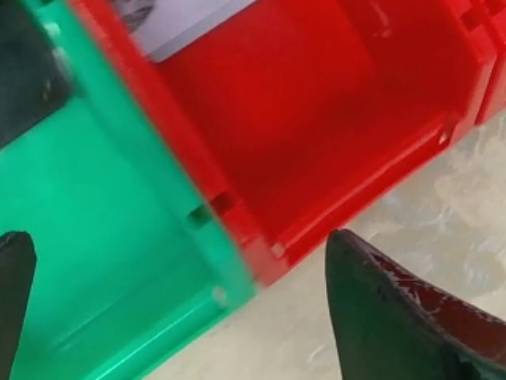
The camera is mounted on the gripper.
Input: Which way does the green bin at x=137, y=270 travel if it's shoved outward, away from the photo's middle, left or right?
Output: Left
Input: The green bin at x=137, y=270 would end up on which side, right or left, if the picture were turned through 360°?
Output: Left
